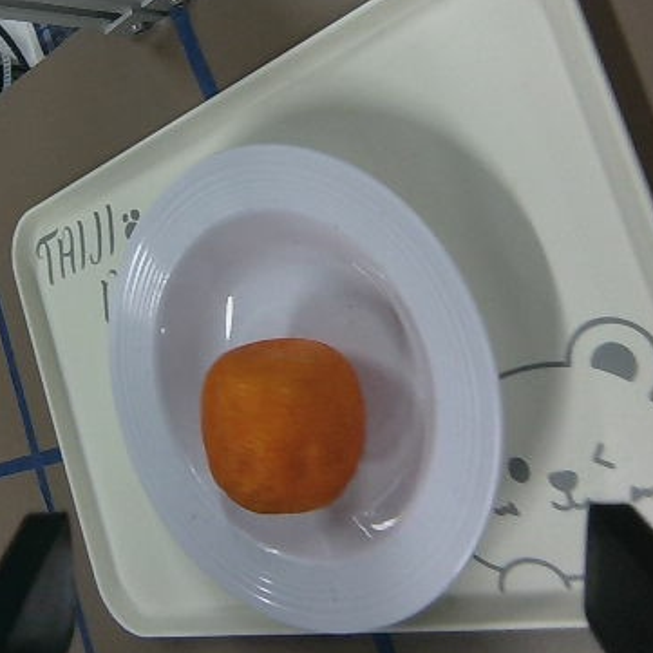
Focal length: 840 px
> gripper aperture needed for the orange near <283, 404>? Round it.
7 centimetres
